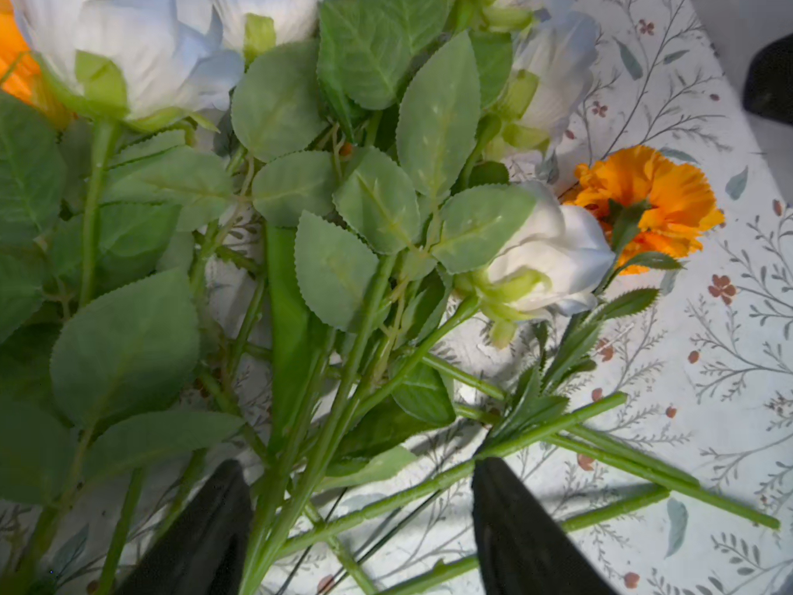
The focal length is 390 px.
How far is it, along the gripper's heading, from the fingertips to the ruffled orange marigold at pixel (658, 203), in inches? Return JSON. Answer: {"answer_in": 5.2}
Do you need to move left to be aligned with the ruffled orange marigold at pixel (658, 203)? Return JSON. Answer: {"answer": false}
